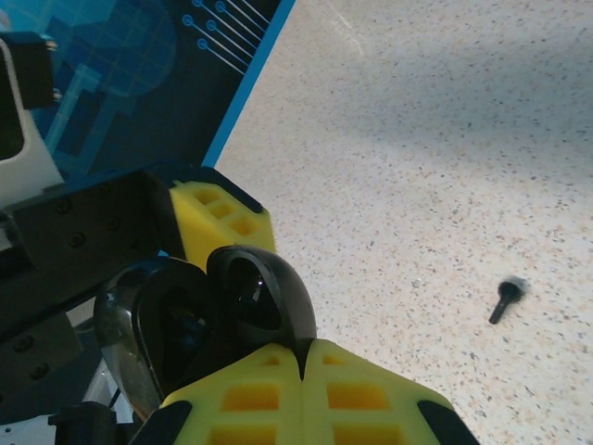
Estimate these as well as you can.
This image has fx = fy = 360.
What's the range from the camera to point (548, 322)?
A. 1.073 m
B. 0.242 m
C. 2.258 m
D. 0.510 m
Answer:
B.
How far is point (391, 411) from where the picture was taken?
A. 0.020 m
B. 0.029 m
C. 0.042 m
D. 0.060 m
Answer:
D.
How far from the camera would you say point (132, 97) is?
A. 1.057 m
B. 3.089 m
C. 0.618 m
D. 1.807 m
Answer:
C.
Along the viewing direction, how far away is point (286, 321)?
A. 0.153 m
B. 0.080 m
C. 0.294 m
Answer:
B.
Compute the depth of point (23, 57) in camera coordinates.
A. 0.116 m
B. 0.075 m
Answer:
A.
